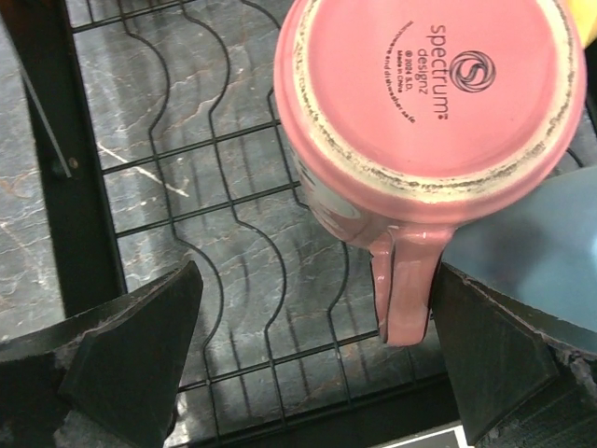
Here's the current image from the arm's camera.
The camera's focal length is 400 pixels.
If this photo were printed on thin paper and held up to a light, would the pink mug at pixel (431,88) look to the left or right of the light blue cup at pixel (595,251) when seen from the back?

Right

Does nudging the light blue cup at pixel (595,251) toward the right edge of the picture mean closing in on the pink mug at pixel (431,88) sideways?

No

